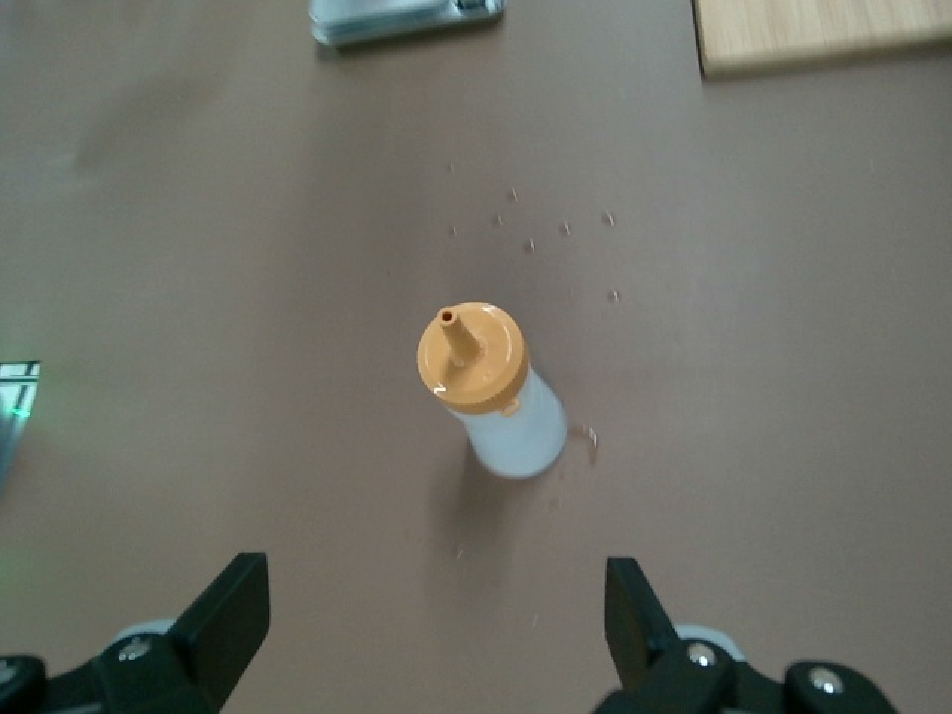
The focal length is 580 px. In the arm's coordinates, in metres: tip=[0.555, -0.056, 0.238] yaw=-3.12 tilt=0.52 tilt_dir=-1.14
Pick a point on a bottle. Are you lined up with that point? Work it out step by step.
Bottle: at (473, 365)
Where the gripper would land: (543, 569)
Gap right in the image ≈ -0.008 m
Gap up in the image ≈ 0.091 m
Image right, in the arm's axes = (cos(yaw), sin(yaw)) = (cos(-3.12), sin(-3.12)) = (-1.000, -0.022)
Image up, in the arm's axes = (-sin(yaw), cos(yaw)) = (0.022, -1.000)
Move = gap right × image right + gap up × image up = -0.008 × (-1.000, -0.022) + 0.091 × (0.022, -1.000) = (0.010, -0.091) m
Goal = tip + move = (0.555, -0.056) + (0.010, -0.091) = (0.565, -0.147) m
Distance to move = √(0.010² + (-0.091)²) = 0.092 m
Lined up (within 0.02 m)? 0.092 ≥ 0.02, so no
